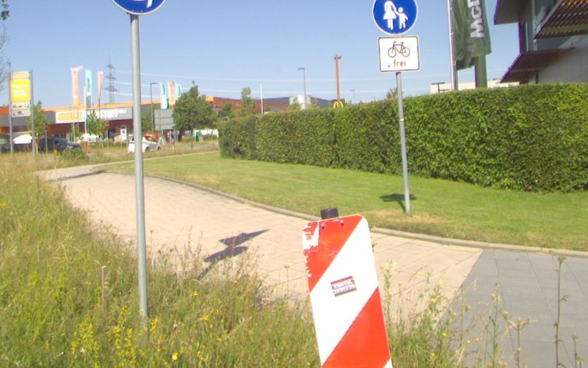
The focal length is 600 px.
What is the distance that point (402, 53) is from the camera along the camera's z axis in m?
7.89

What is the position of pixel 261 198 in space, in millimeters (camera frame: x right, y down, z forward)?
(-570, 230, 10272)

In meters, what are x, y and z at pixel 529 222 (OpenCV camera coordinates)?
(2.82, 0.43, 7.77)

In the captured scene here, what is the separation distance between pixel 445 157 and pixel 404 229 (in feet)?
16.1

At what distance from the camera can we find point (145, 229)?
8198 millimetres

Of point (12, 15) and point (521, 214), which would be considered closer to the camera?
point (521, 214)

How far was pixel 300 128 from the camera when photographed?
705 inches

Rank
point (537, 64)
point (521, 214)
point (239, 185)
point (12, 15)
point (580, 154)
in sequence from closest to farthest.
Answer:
1. point (521, 214)
2. point (580, 154)
3. point (239, 185)
4. point (12, 15)
5. point (537, 64)

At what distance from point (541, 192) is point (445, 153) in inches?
87.0

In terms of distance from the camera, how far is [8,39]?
44.5 ft

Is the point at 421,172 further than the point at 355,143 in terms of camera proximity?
No

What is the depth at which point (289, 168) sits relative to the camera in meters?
17.1

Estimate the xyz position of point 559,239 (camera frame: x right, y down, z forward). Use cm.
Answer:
(274, 54, 674)

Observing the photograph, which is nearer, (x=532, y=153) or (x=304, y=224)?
(x=304, y=224)

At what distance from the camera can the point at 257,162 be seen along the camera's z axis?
811 inches

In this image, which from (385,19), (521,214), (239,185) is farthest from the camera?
(239,185)

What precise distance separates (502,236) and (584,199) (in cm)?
336

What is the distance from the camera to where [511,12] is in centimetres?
4579

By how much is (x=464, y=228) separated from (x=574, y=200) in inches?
116

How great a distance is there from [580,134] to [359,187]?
3916mm

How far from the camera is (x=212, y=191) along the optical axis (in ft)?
38.8

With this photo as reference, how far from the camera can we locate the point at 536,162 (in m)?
10.3

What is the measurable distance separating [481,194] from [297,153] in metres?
8.61
